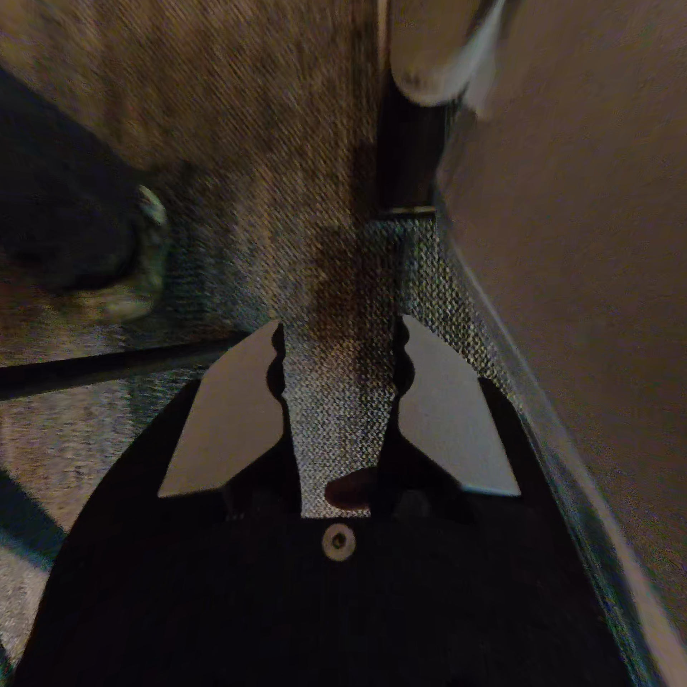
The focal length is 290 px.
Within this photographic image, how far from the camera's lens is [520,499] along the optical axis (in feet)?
0.195

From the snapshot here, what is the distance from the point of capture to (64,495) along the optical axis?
0.495 m

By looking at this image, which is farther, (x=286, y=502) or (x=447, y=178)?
(x=286, y=502)

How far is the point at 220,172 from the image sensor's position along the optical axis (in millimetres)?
391

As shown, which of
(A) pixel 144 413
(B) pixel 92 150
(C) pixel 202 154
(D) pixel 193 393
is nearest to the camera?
(D) pixel 193 393

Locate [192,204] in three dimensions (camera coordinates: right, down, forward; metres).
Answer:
(-0.211, -0.194, 0.403)

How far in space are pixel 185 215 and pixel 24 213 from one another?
0.203 meters

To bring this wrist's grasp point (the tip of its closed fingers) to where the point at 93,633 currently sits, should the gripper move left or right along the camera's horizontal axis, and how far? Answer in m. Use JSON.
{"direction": "left", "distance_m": 0.034}

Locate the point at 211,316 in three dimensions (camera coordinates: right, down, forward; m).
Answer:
(-0.190, -0.039, 0.416)

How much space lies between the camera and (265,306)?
401mm

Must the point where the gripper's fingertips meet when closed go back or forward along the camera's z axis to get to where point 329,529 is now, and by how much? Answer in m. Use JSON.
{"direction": "back", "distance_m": 0.092}

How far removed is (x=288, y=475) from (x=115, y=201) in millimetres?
326

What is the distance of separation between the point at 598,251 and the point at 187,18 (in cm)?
56.8

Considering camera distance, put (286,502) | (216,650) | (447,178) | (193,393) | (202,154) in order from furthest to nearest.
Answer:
(202,154)
(286,502)
(447,178)
(193,393)
(216,650)

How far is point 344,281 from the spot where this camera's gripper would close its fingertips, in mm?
247

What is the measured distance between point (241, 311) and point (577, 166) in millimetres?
385

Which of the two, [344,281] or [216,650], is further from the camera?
[344,281]

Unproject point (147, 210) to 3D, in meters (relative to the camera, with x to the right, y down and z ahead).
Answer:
(-0.214, -0.145, 0.315)

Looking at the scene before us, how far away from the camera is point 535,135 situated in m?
0.118

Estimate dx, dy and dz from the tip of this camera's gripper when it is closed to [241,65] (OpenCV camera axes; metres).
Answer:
(-0.130, -0.348, 0.227)

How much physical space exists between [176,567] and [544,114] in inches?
7.10

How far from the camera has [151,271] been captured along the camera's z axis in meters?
0.295

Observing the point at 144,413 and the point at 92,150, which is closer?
the point at 92,150

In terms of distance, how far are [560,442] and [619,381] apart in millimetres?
21

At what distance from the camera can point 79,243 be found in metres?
0.249

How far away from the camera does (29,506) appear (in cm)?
33.7

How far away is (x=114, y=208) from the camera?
0.884ft
